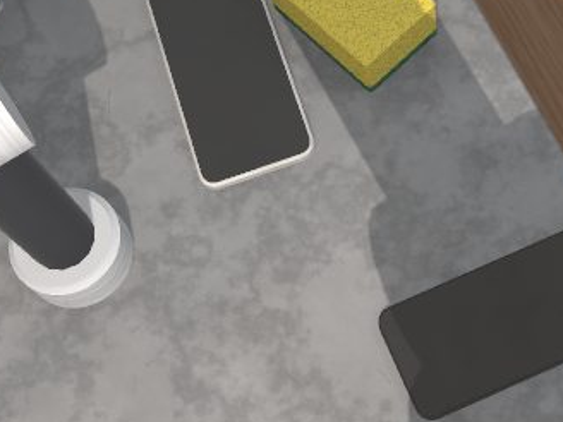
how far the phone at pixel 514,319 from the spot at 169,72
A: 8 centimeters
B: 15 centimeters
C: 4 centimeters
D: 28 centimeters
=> D
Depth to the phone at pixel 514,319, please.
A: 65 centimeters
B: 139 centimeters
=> A
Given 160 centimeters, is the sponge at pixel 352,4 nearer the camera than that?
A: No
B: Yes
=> B
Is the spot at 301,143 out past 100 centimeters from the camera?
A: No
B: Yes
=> A
